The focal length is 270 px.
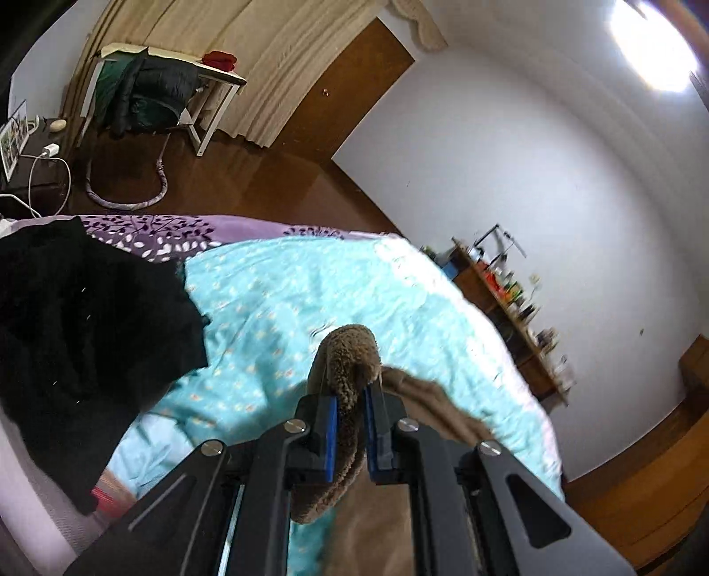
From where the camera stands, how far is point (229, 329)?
1.353 ft

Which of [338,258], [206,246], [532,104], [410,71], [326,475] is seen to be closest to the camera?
[326,475]

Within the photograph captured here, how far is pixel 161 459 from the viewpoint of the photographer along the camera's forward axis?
0.22 m

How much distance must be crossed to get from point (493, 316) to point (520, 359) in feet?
1.58

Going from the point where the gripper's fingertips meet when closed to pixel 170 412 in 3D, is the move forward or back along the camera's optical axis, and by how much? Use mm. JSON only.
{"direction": "forward", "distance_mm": 130}

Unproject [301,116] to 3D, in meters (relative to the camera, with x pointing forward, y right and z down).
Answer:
(2.512, -0.522, -2.063)

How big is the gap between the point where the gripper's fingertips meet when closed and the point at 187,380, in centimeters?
28.4

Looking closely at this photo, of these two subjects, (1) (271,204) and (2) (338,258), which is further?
(1) (271,204)

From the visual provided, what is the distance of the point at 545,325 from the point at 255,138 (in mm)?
3544

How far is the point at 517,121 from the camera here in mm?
2013

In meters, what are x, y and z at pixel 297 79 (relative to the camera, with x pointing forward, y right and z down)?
(1.965, -0.498, -2.162)

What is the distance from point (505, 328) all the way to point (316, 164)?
300.1 centimetres

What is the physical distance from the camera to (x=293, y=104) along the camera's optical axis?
2.23 metres

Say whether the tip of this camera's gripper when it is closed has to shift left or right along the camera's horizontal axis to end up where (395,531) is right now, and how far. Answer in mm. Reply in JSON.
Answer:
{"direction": "right", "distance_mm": 64}

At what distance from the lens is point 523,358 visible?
2.07 metres

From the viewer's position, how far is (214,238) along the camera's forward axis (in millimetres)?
573

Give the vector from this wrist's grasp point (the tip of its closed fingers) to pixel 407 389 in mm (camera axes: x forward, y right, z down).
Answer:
(363, 112, 132)

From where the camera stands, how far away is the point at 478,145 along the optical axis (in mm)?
2336

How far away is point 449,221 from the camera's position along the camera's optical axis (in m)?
2.67

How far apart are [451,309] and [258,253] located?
72.1cm

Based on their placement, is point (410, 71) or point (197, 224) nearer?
point (197, 224)

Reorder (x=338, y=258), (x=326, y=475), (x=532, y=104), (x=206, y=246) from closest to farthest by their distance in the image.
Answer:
(x=326, y=475) < (x=206, y=246) < (x=338, y=258) < (x=532, y=104)

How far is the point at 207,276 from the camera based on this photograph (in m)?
0.44

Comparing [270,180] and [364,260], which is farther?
[270,180]

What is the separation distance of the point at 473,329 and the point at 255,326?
88.3cm

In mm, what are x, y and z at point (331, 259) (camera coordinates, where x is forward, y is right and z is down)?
(769, -49, -120)

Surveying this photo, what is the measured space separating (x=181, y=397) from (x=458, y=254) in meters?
2.55
